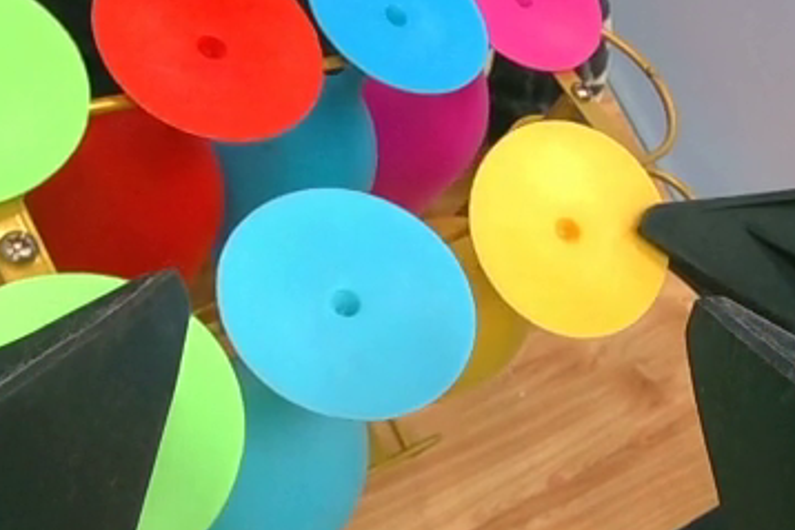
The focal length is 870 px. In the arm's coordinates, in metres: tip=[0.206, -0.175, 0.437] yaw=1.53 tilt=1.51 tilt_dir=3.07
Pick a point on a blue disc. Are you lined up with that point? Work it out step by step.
Blue disc: at (396, 14)
Going straight down, the gripper lands at: (269, 453)
Gap right in the picture ≈ 0.028 m
Gap up in the picture ≈ 0.177 m
Picture right, in the arm's axes = (cos(yaw), sin(yaw)) = (cos(1.53), sin(1.53)) = (0.041, 0.999)
Picture up, in the arm's axes = (-sin(yaw), cos(yaw)) = (-0.999, 0.041)
Move = gap right * picture right + gap up * picture up = 0.028 * (0.041, 0.999) + 0.177 * (-0.999, 0.041) = (-0.176, 0.035) m
New position = tip + move = (0.206, -0.175) + (-0.176, 0.035) = (0.030, -0.140) m
Length of the move = sqrt((-0.176)^2 + 0.035^2) = 0.179 m
Lined up (within 0.02 m)? 0.179 >= 0.02, so no
